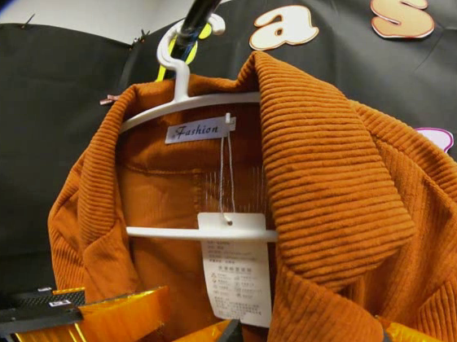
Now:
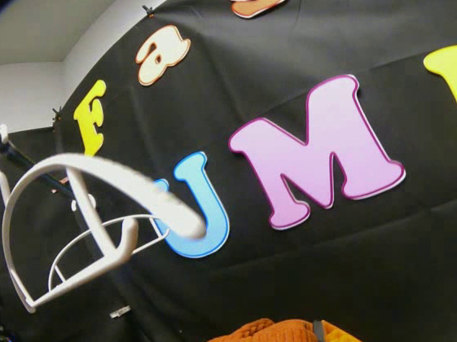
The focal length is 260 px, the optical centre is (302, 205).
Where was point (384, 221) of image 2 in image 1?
hidden
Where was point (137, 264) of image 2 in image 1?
hidden
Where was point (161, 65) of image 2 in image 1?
[280, 39]
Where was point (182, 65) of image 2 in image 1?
[300, 48]
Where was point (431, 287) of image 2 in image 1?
hidden
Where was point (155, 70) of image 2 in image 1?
[271, 40]
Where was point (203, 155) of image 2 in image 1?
hidden
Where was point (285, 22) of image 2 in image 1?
[413, 57]
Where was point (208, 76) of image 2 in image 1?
[323, 69]
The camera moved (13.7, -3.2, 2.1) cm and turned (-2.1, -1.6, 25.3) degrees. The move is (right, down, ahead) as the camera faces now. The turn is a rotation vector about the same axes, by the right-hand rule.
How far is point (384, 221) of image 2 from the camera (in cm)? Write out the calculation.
Match in image 1: hidden, so can't triangulate
Estimated depth ≈ 53.2 cm
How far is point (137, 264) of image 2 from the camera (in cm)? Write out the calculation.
Match in image 1: hidden, so can't triangulate
Estimated depth ≈ 81.4 cm
